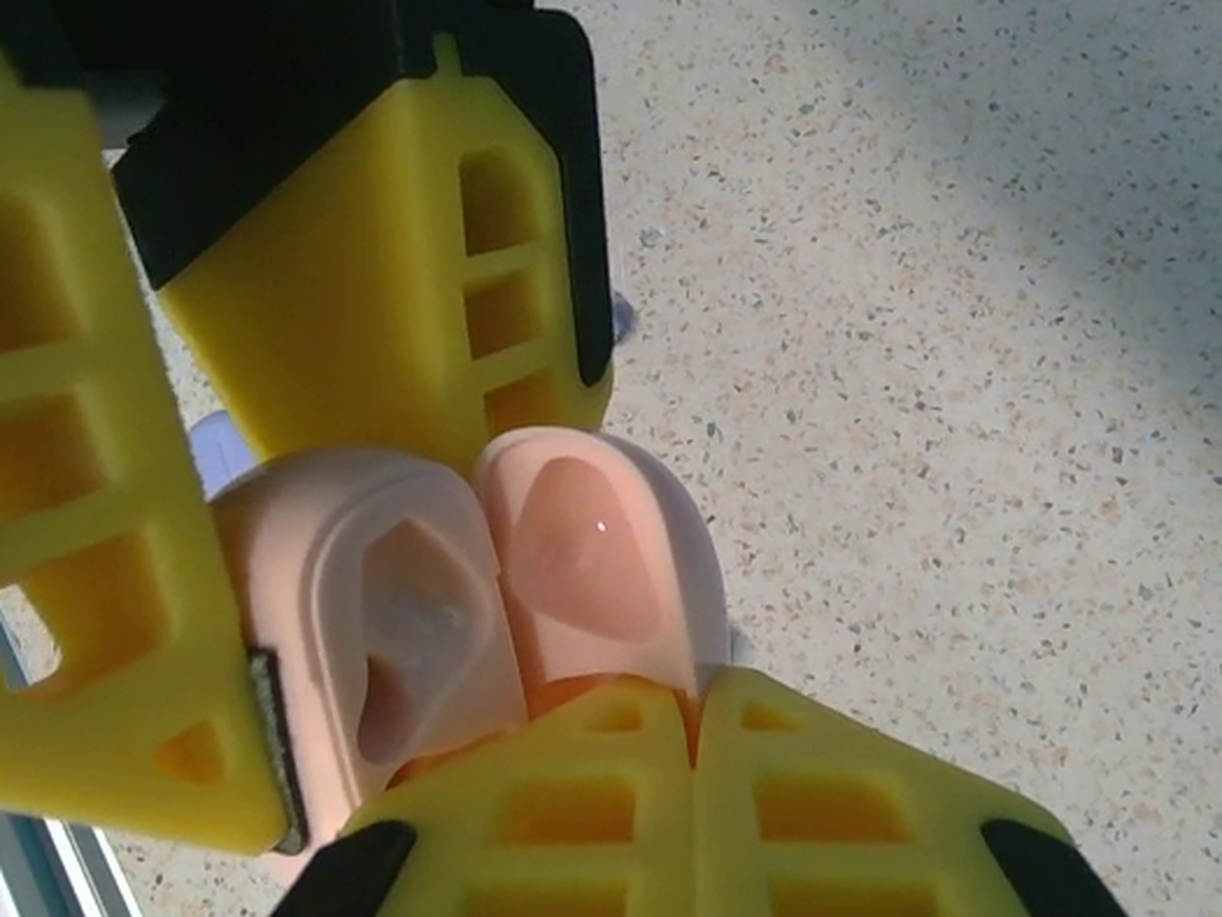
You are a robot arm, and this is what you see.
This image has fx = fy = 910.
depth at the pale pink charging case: 78 mm
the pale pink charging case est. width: 20 mm
